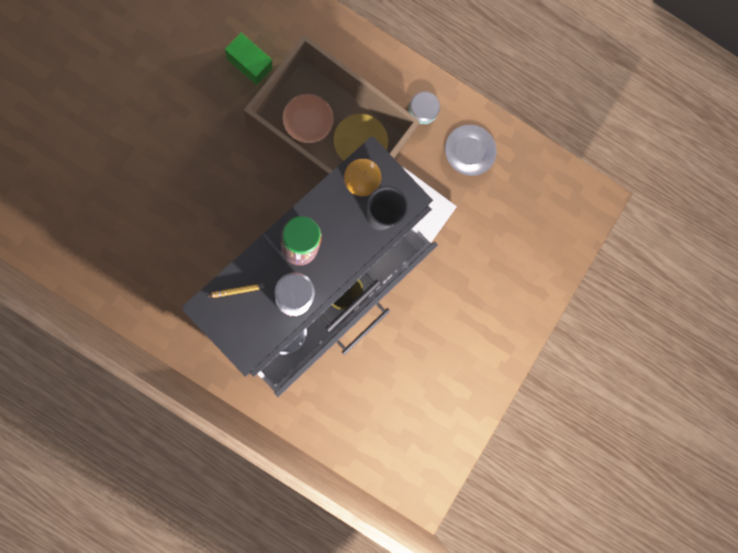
[request] Which is at less depth: the plate at (470, 149) or pixel (175, 454)?
(A) the plate at (470, 149) (B) pixel (175, 454)
[reply] A
[request] Ranking the cup at (386, 207) and the can at (424, 106) by distance from the camera, which comes out farther?
(A) the can (B) the cup
[reply] A
[request] In this picture, how far from the camera is pixel (625, 330)?
(A) 265 cm (B) 510 cm
[reply] A
[request] Depth estimate for the bowl at (308, 117), please.
(A) 801 cm (B) 190 cm (C) 496 cm (D) 307 cm
[reply] B
[request] Pixel (321, 96) closer than pixel (249, 325)?
(A) Yes (B) No
[reply] B
[request] I'm trying to tell which is farther from the camera, pixel (465, 1) or pixel (264, 249).
(A) pixel (465, 1) (B) pixel (264, 249)
[reply] A
[request] In this picture, how far from the camera is pixel (312, 337)?
(A) 155 cm (B) 88 cm
[reply] A
